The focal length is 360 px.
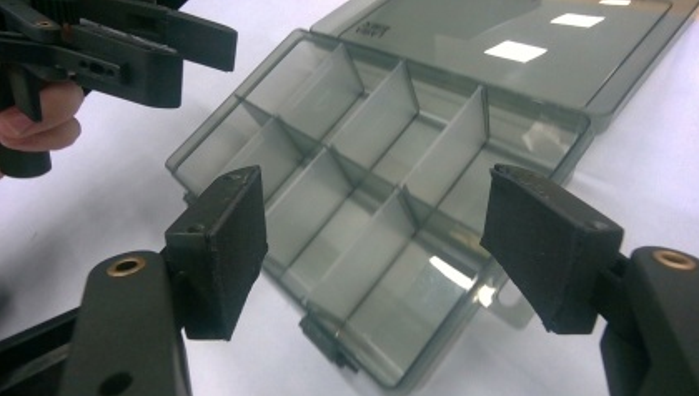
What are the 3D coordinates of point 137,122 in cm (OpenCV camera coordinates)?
(-20.8, -7.4, 35.3)

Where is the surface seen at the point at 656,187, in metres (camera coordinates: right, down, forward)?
(0.136, -0.005, 0.158)

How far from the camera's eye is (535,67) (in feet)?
0.695

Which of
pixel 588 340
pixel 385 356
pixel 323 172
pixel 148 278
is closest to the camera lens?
pixel 148 278

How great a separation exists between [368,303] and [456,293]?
0.043m

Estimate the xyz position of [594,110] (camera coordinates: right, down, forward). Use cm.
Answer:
(12.7, -4.5, 18.5)

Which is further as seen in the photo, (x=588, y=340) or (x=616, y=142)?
(x=616, y=142)

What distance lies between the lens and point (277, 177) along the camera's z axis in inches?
9.22

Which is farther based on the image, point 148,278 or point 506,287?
point 506,287

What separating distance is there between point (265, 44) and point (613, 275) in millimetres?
336

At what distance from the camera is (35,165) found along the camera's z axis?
8.60 inches

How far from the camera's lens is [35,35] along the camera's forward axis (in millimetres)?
133

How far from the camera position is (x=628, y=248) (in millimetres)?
151

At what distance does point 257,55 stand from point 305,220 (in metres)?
0.203

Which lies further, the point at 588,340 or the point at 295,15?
the point at 295,15

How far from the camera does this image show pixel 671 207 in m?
0.153

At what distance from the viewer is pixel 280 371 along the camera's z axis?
0.588 ft

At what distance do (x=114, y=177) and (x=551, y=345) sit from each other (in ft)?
1.146

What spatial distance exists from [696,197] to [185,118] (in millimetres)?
347

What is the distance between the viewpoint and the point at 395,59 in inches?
7.98

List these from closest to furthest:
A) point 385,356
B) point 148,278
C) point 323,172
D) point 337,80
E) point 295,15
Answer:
point 148,278 → point 385,356 → point 323,172 → point 337,80 → point 295,15

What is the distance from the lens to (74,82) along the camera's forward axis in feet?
0.628
